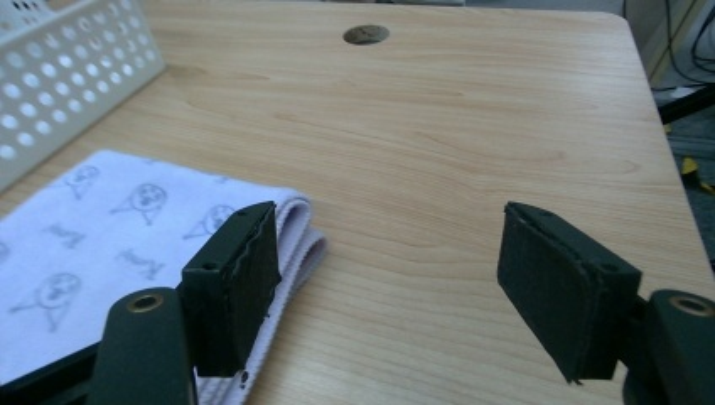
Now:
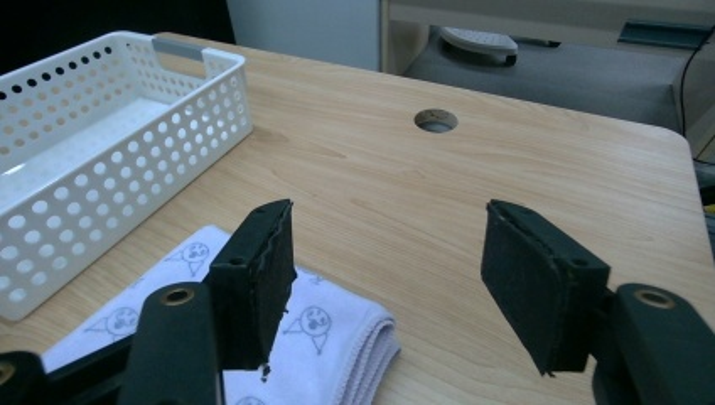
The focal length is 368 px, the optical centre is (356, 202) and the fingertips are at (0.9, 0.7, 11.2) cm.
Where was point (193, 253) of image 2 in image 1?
[79, 177]
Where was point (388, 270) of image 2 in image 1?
[315, 173]
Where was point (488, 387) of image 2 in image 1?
[429, 266]
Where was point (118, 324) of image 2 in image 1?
out of view
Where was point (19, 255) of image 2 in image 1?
out of view
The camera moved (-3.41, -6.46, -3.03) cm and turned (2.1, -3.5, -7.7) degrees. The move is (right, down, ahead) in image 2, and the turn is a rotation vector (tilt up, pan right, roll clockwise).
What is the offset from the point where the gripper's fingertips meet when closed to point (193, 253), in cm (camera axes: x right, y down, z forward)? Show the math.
Match in image 1: (79, 177)
Lens distortion: small
Without the rotation = (79, 177) rotated by (-2.1, 3.5, 7.7) degrees = (118, 158)
Parallax in y = 158 - 253 = -95 px
Pixels from centre = 158 - 202 = -44 px
Depth = (focal length * move down - pixels from centre * move ahead) / parallax = (368 * (-6.46) - (-44) * (-3.03)) / (-95) = (-2377.28 - 133.32) / (-95) = -2510.6 / (-95) = 26.4 cm
Right of the camera ≈ -11.8 cm
Down from the camera ≈ 3.8 cm
From the fingertips = (right, down, depth) - fingertips = (-11.8, 3.8, 26.4) - (0.9, 0.7, 11.2) = (-12.7, 3.1, 15.2) cm
Between the fingers? no
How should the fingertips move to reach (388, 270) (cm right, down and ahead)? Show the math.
Match in image 1: (315, 173)
Lens distortion: small
Without the rotation = (315, 173) rotated by (-2.1, 3.5, 7.7) degrees = (341, 183)
Parallax in y = 183 - 270 = -87 px
Pixels from centre = 183 - 202 = -19 px
Depth = (focal length * move down - pixels from centre * move ahead) / parallax = (368 * (-6.46) - (-19) * (-3.03)) / (-87) = (-2377.28 - 57.57) / (-87) = -2434.85 / (-87) = 28.0 cm
Right of the camera = (x - centre x) * depth / focal length = (388 - 356) * 28.0 / 368 = 2.4 cm
Down from the camera = (y - centre y) * depth / focal length = (270 - 202) * 28.0 / 368 = 5.2 cm
From the fingertips = (right, down, depth) - fingertips = (2.4, 5.2, 28.0) - (0.9, 0.7, 11.2) = (1.5, 4.5, 16.8) cm
Between the fingers? no
